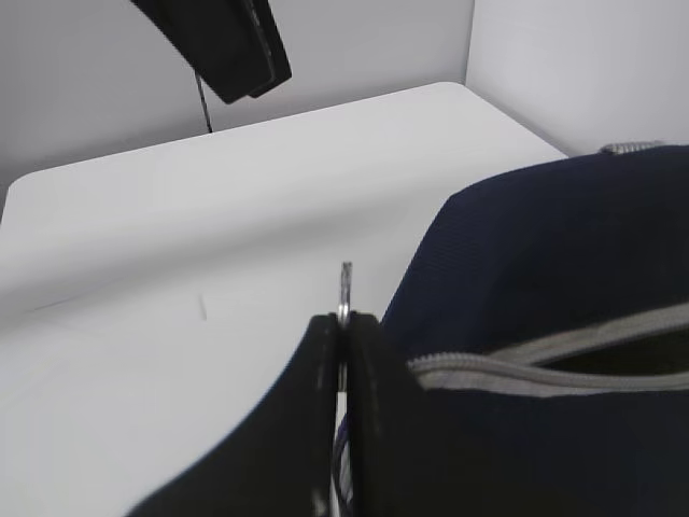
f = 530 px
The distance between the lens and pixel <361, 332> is 10.5 centimeters.
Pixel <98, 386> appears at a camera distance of 40.7 centimeters.
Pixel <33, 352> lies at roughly 43.7 centimeters from the camera.
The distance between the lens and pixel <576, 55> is 62.1 centimeters.
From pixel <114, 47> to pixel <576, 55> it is 55.3 centimeters.
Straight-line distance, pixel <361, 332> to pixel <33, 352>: 42.9 centimeters.
